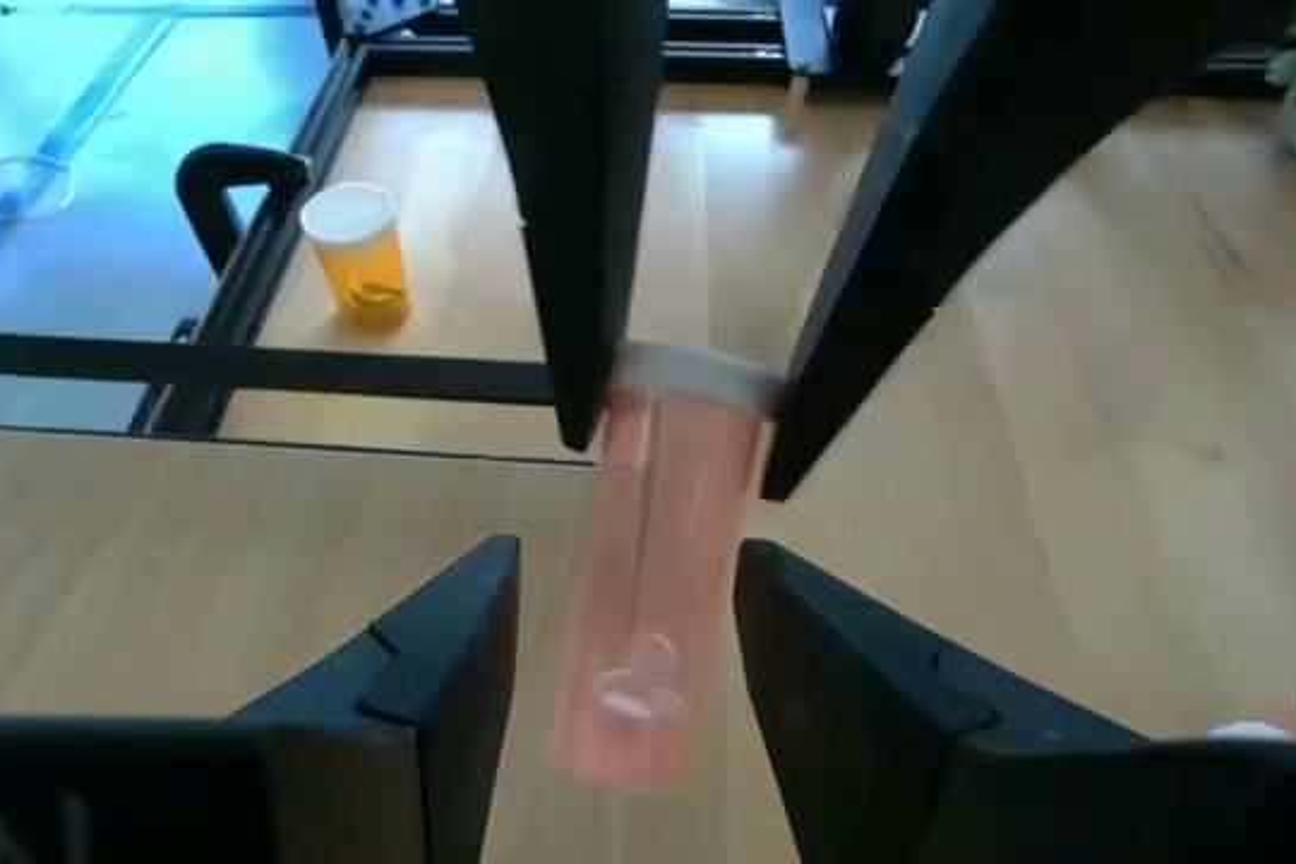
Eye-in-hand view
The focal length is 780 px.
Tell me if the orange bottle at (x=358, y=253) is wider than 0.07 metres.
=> no
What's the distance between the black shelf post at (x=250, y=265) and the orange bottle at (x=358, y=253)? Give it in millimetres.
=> 90 millimetres
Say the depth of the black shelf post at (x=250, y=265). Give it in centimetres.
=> 42.0 centimetres
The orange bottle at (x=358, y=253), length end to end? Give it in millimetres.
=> 71 millimetres
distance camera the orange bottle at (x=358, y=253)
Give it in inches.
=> 14.5 inches
